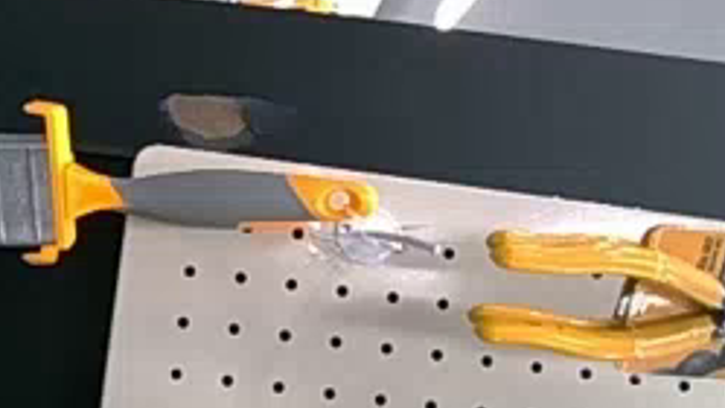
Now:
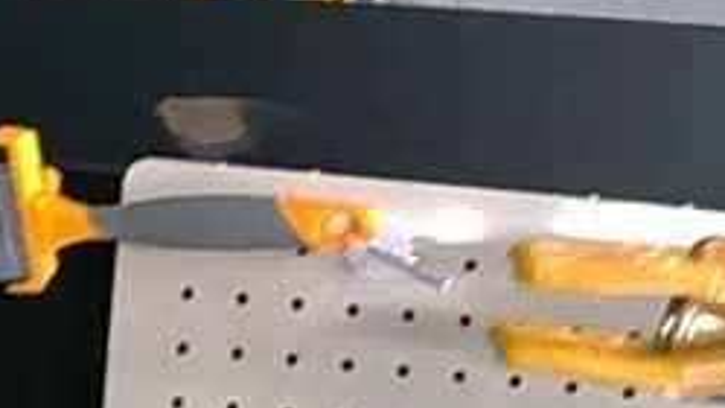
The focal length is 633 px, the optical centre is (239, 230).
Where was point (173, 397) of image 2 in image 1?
[172, 369]
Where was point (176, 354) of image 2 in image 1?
[176, 327]
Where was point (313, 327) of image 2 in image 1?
[305, 306]
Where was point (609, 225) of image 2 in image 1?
[571, 220]
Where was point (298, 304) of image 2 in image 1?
[292, 284]
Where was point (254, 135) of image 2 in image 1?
[253, 131]
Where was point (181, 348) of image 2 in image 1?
[182, 322]
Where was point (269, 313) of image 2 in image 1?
[265, 291]
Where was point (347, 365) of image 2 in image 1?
[336, 342]
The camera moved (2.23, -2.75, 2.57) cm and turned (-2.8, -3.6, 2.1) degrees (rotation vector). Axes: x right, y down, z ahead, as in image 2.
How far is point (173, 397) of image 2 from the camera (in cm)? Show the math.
Match in image 1: (172, 369)
Lens distortion: small
With the camera's turn undone = (172, 369) rotated by (2.8, 3.6, -2.1) degrees = (217, 338)
Parallax in y = 338 − 397 = -59 px
Pixels from centre = 338 − 230 = 108 px
Depth = (focal length × move down − pixels from centre × move ahead) ÷ parallax = (633 × (-2.75) − 108 × 2.57) ÷ (-59) = (-1740.75 − 277.56) ÷ (-59) = -2018.31 ÷ (-59) = 34.2 cm
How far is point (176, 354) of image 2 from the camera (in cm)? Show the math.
Match in image 1: (176, 327)
Lens distortion: small
With the camera's turn undone = (176, 327) rotated by (2.8, 3.6, -2.1) degrees = (219, 297)
Parallax in y = 297 − 354 = -57 px
Pixels from centre = 297 − 230 = 67 px
Depth = (focal length × move down − pixels from centre × move ahead) ÷ parallax = (633 × (-2.75) − 67 × 2.57) ÷ (-57) = (-1740.75 − 172.19) ÷ (-57) = -1912.94 ÷ (-57) = 33.6 cm
